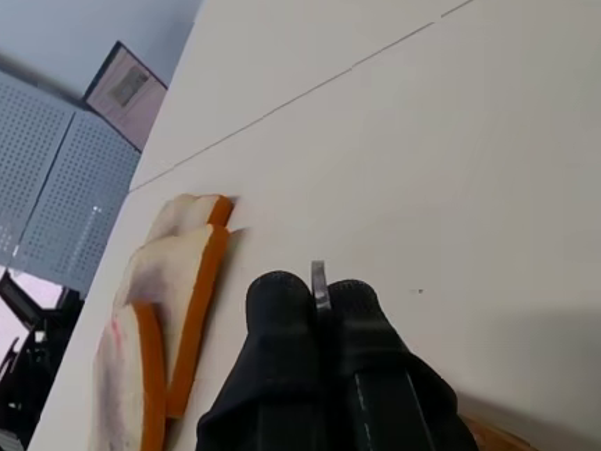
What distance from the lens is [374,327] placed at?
0.264ft

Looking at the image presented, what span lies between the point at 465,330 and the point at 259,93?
0.29 metres

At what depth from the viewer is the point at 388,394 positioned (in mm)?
66

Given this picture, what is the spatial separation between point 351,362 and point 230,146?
35.6 centimetres

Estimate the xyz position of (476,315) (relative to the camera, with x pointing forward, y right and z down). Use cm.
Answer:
(15.8, 5.0, 2.6)

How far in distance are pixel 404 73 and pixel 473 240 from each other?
104 millimetres

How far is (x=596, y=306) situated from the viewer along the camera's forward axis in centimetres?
13.1

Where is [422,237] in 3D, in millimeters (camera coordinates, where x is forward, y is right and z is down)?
(191, 41, 4)

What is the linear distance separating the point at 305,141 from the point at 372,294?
21.7 centimetres

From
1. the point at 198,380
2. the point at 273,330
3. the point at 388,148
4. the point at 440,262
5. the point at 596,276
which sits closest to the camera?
the point at 273,330

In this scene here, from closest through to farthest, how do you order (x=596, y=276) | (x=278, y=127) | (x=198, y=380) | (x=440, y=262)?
(x=596, y=276), (x=440, y=262), (x=198, y=380), (x=278, y=127)

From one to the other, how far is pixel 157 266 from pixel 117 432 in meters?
0.11

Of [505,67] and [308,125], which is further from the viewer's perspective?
[308,125]

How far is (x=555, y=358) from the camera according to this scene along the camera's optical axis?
133 millimetres

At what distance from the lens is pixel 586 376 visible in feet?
0.41

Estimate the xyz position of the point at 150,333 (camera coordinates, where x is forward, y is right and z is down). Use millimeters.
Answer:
(306, -86, 62)

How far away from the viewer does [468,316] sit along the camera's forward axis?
160 millimetres

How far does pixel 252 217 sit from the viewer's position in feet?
1.06

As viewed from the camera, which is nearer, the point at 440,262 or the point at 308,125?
the point at 440,262

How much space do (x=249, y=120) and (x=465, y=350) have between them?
11.01 inches

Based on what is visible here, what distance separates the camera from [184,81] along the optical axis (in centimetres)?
67.7

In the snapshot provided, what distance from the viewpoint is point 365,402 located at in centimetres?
6.4

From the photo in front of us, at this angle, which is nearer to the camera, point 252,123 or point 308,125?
point 308,125
